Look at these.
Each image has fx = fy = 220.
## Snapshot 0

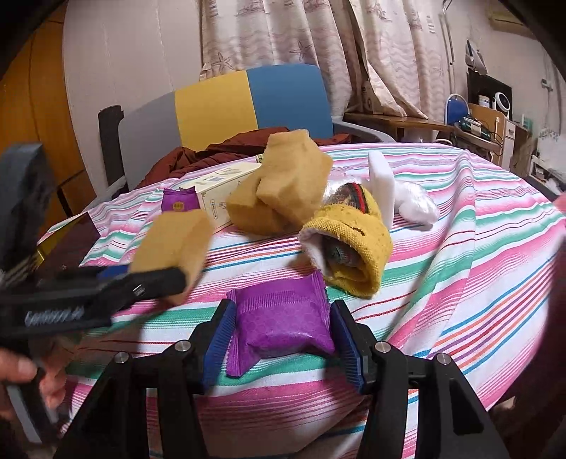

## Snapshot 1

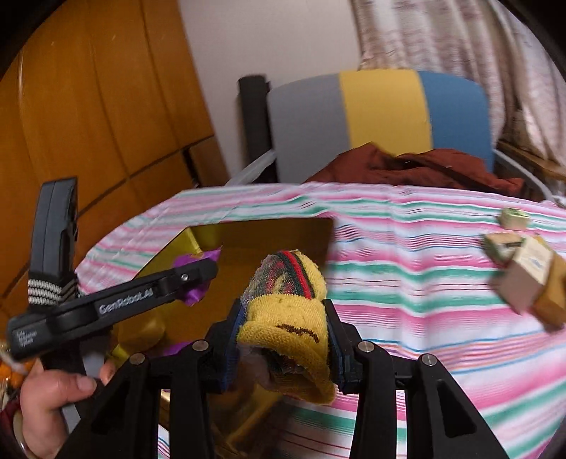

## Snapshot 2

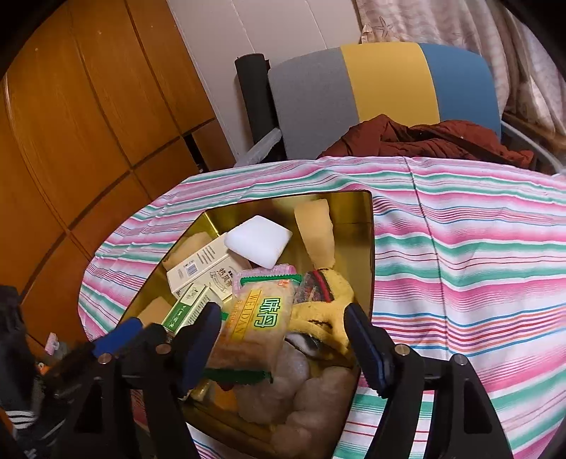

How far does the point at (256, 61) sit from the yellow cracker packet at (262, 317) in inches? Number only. 48.5
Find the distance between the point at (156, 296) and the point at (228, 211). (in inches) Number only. 6.9
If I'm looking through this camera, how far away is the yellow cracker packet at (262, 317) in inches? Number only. 6.0
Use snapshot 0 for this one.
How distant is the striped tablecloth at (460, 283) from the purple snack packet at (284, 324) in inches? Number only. 4.6
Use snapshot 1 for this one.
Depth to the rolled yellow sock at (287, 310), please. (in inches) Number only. 3.6
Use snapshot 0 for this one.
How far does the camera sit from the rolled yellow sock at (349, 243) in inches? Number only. 4.9
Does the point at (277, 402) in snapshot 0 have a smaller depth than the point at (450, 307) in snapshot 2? yes
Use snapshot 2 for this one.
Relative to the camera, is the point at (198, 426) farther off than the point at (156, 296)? no
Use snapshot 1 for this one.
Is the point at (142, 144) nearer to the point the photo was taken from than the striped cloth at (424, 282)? no
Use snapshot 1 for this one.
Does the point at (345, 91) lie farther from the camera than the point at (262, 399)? yes
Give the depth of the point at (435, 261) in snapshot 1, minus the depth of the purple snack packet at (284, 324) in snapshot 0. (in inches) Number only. 5.0
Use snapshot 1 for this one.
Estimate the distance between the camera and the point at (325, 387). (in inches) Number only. 3.3
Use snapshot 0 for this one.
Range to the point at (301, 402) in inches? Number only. 3.3
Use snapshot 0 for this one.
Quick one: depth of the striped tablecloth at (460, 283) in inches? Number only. 4.1
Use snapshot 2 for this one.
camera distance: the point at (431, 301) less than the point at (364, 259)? yes
